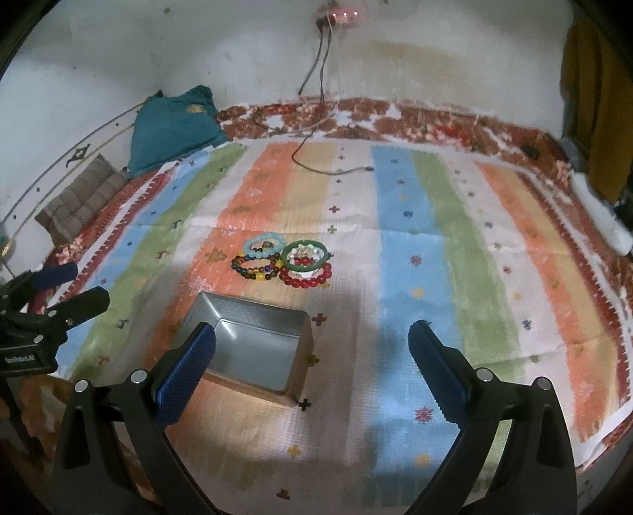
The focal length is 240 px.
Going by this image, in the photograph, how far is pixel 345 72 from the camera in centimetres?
79.1

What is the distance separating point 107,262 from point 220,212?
30.8cm

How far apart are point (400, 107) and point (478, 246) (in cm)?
70.2

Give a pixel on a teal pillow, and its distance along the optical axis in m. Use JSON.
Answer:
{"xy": [173, 123], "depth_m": 0.746}

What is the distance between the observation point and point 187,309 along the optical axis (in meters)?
0.32

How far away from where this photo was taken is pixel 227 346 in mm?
288

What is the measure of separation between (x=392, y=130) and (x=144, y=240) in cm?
82.0

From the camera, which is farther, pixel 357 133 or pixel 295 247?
pixel 357 133

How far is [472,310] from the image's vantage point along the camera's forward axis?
0.30 metres

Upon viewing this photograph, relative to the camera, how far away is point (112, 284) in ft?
1.20

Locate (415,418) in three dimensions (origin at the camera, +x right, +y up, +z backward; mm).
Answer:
(112, -178, -213)

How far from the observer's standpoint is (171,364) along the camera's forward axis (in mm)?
72

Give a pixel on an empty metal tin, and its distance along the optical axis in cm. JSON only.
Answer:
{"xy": [253, 347], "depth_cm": 28.7}

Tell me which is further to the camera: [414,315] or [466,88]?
[466,88]

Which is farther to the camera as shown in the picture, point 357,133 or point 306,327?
point 357,133

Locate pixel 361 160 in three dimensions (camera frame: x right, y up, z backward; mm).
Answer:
(120, 260, -598)

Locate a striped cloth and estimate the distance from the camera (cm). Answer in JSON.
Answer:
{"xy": [454, 277], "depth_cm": 34.1}

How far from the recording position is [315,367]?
0.27 meters

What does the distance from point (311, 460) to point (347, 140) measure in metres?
0.78

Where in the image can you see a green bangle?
(305, 255)

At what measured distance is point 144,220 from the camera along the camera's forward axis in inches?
19.73
